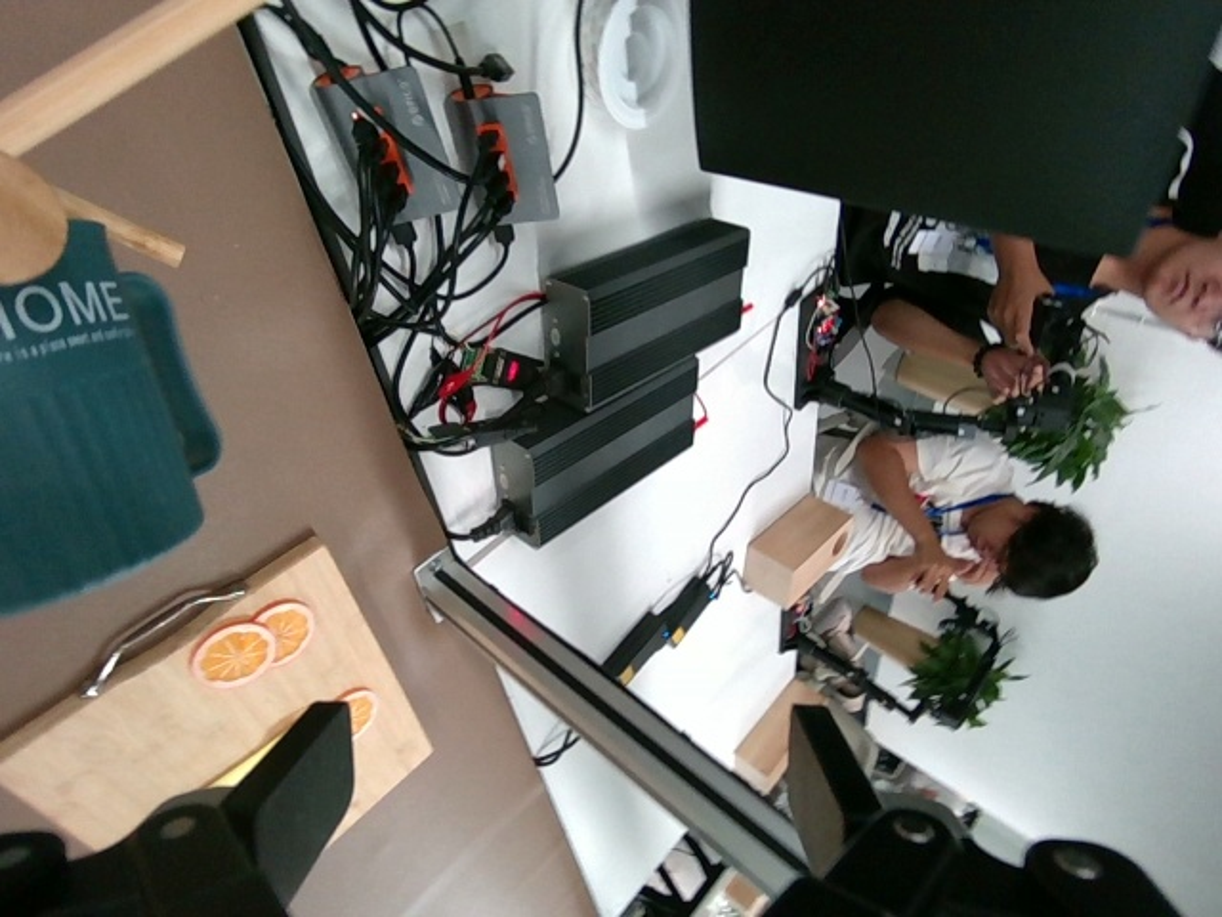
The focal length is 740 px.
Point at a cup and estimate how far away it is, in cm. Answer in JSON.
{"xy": [107, 434], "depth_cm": 20.5}
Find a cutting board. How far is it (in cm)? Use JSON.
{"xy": [104, 759], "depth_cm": 50.2}
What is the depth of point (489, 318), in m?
0.624
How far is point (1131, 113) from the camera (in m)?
0.391
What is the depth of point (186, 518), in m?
0.227
